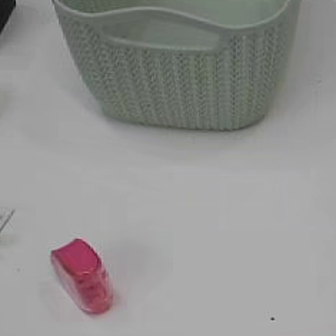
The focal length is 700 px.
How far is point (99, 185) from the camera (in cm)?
46.0
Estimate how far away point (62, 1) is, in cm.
44.4
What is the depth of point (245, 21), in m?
0.57
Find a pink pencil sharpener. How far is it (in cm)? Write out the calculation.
Pixel: (80, 275)
Opposite edges: (67, 244), (102, 313)
Apparent span = sqrt((102 - 67)^2 + (313 - 244)^2) = 77 px
Actual span: about 4.3 cm
Distance from the camera = focal length * actual span / apparent span = 700 * 4.3 / 77 = 39.1 cm
